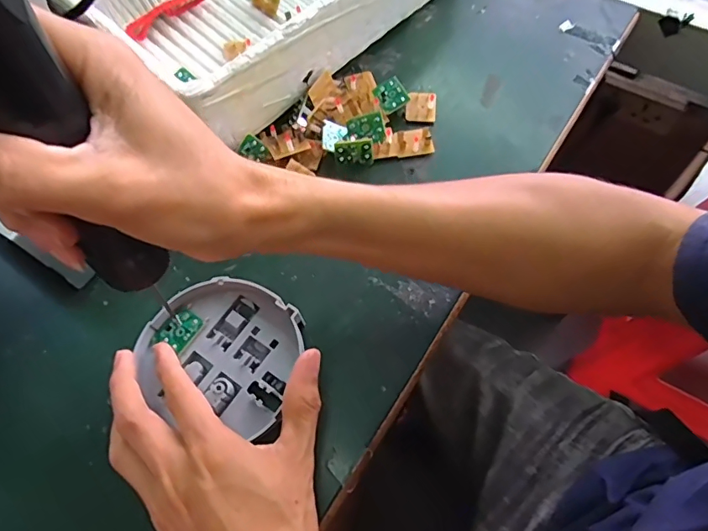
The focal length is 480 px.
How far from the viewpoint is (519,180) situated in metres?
0.261

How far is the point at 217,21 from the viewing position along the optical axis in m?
0.424

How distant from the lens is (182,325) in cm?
31.6

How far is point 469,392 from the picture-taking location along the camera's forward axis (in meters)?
0.518

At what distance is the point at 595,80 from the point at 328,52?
0.755 ft

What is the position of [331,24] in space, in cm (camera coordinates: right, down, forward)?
(-1.7, -18.2, 36.6)

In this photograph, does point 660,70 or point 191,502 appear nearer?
point 191,502

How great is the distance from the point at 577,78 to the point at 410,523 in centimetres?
91.8

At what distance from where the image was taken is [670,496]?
36.6cm

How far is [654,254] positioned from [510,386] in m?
0.284

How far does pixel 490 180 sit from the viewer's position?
26.1 centimetres

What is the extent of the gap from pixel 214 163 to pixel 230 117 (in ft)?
0.591

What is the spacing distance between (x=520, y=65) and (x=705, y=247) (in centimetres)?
25.5

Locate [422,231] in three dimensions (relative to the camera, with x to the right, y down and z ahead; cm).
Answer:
(3.3, -1.7, 23.6)

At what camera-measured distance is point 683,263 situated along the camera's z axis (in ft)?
0.809

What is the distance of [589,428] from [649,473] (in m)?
0.061

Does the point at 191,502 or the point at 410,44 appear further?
the point at 410,44

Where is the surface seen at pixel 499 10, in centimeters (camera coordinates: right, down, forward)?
(13.5, -23.7, 45.0)

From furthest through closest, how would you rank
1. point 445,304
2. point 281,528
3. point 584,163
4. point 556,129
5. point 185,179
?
1. point 584,163
2. point 556,129
3. point 445,304
4. point 281,528
5. point 185,179

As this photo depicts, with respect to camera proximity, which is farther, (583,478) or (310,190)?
(583,478)

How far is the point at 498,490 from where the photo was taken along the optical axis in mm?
462

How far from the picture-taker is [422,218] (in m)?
0.233

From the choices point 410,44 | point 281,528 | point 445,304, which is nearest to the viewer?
point 281,528
